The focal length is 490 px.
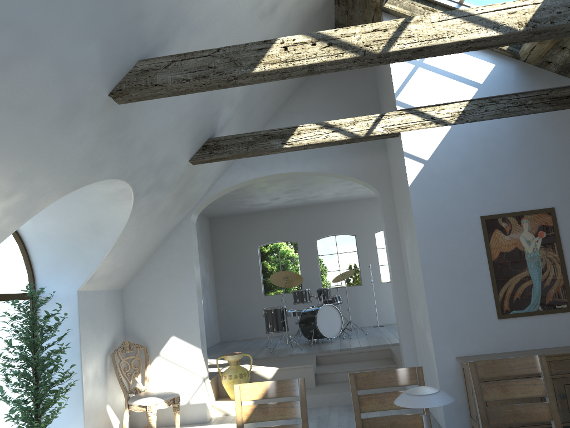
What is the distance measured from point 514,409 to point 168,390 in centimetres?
430

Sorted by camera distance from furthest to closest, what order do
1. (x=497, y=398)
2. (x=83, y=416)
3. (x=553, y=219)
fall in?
(x=83, y=416)
(x=553, y=219)
(x=497, y=398)

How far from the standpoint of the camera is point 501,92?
525 centimetres

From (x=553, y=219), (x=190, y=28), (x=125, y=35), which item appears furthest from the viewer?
(x=553, y=219)

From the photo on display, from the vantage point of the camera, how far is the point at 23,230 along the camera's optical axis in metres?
5.38

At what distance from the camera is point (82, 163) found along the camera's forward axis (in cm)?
390

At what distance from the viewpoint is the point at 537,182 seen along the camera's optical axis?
509 centimetres

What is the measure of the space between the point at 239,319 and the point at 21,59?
9.48 meters

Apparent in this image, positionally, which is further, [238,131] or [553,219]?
[238,131]

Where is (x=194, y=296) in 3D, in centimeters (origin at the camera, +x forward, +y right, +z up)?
(658, -121, -109)

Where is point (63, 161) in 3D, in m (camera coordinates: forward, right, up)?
(3.69, -1.66, 0.39)

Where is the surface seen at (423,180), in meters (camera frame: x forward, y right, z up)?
(5.21, 1.46, 0.36)

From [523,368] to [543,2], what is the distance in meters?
2.41

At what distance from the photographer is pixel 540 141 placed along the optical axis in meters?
5.14

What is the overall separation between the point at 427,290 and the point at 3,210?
3.88 m

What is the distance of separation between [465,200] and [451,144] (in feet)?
2.00

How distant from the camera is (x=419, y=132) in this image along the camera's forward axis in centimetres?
528

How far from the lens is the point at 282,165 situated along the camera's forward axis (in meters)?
6.70

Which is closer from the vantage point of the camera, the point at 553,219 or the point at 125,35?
the point at 125,35

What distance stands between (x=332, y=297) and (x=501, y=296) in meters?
4.92

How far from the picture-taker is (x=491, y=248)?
5.04m

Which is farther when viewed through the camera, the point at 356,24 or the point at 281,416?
the point at 356,24

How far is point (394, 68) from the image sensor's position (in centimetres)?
541
